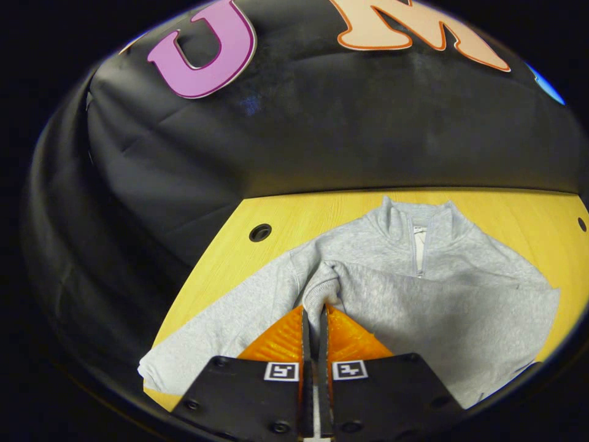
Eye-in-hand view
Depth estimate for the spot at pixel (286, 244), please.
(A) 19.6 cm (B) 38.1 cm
(B)
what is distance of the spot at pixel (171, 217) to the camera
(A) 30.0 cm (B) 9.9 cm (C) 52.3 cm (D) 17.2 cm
(C)
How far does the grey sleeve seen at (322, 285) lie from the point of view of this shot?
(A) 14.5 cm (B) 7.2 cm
(A)
